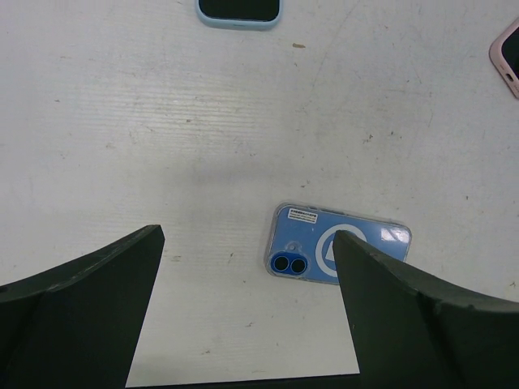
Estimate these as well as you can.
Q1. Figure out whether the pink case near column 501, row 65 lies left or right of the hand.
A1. Right, judging by the image.

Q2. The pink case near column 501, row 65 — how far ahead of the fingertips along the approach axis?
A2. Close to 23.6 cm.

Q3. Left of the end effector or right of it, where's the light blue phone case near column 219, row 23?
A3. Left, judging by the image.

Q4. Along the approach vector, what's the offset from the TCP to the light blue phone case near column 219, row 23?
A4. Roughly 20.9 cm.

